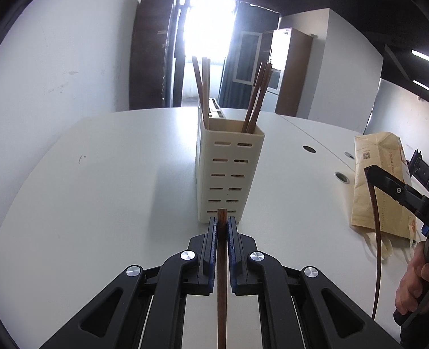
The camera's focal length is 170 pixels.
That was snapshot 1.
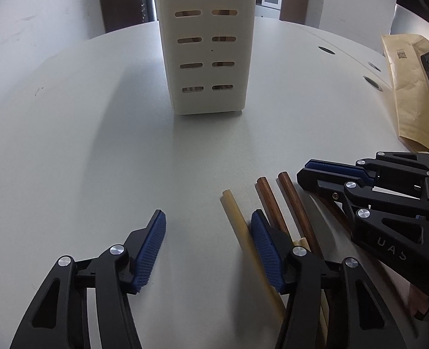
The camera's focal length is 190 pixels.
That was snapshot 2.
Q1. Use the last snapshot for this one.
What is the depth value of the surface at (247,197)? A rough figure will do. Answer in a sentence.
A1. The surface at (247,197) sits about 13 centimetres away.

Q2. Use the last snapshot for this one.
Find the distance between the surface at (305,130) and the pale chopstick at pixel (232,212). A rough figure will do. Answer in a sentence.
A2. The distance is about 12 centimetres.

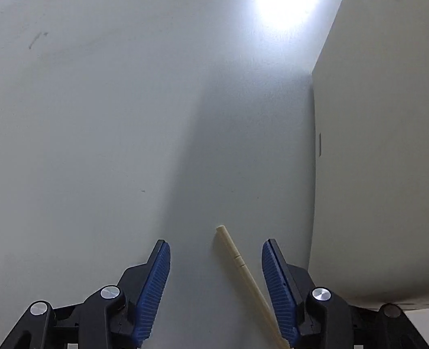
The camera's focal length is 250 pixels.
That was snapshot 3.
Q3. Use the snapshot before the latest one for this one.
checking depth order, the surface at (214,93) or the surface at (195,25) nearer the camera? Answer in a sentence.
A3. The surface at (195,25) sits closer.

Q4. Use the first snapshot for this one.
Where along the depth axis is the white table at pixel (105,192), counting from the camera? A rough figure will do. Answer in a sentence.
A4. It's roughly 32 centimetres from the lens.

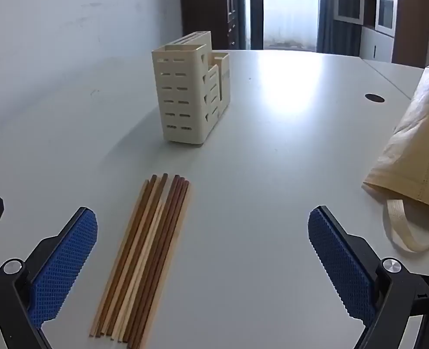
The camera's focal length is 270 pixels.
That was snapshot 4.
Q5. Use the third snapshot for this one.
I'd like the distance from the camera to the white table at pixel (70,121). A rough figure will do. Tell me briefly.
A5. Estimated at 17 centimetres.

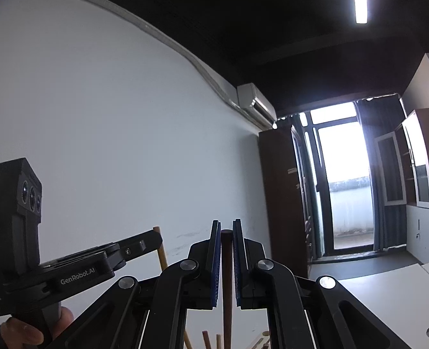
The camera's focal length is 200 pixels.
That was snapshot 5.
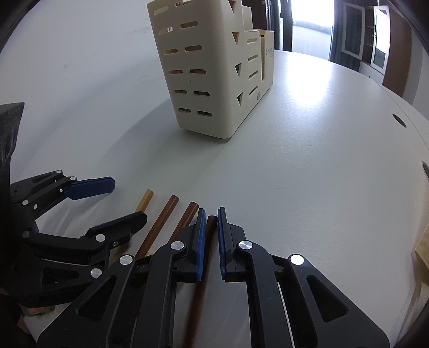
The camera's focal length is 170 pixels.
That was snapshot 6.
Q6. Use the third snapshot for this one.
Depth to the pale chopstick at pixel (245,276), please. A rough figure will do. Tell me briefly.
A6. 12 centimetres, roughly.

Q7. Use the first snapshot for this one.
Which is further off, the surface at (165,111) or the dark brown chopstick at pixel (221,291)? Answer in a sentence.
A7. That would be the surface at (165,111).

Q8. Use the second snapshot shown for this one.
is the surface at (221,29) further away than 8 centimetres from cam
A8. yes

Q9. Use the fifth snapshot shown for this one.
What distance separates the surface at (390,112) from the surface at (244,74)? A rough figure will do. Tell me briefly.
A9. About 227 centimetres, straight-line.

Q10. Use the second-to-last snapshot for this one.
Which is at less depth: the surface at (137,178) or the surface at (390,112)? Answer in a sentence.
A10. The closer one is the surface at (137,178).

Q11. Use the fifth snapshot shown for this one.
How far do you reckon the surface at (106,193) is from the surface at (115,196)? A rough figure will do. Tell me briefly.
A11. Straight line: 5 centimetres.

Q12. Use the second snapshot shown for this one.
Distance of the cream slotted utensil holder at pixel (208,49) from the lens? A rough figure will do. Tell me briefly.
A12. Depth: 13 centimetres.

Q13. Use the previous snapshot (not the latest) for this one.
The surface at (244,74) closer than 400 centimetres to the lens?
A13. yes

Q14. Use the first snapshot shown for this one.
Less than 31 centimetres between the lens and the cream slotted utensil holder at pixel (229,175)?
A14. yes

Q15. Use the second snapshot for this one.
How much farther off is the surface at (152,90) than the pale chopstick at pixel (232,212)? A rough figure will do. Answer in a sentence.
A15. The surface at (152,90) sits 9 centimetres further back.

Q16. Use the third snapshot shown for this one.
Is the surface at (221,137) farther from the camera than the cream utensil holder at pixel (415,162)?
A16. yes

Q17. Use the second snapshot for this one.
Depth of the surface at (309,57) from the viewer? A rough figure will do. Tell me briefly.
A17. 33 centimetres or so.

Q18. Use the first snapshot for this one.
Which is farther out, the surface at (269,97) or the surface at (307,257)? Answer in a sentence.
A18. The surface at (269,97) is the farther one.

